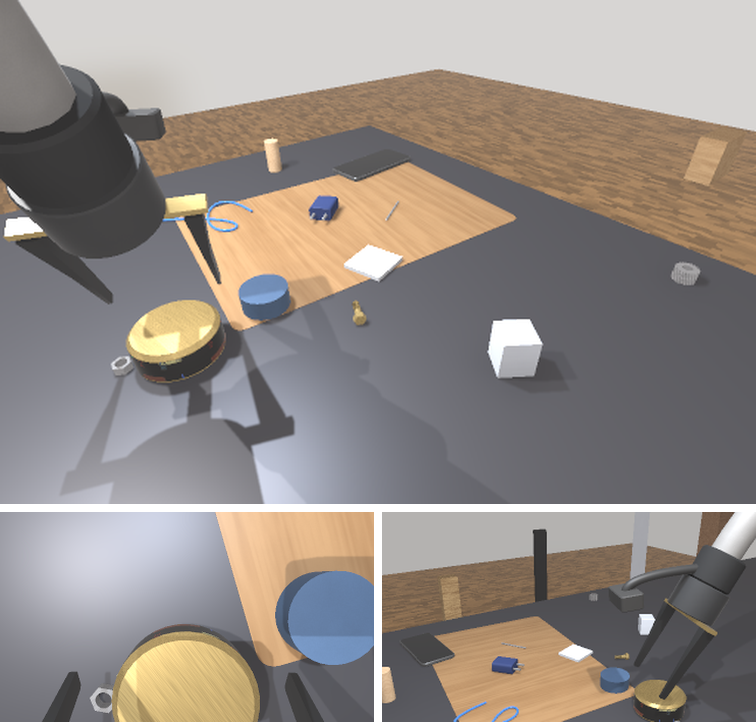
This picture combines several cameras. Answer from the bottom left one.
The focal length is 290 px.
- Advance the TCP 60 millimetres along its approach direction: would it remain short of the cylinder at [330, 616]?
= no
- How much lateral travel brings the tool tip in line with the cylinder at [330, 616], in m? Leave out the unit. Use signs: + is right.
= 0.085
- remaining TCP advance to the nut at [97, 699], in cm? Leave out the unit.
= 3.3
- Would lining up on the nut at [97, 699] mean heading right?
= no
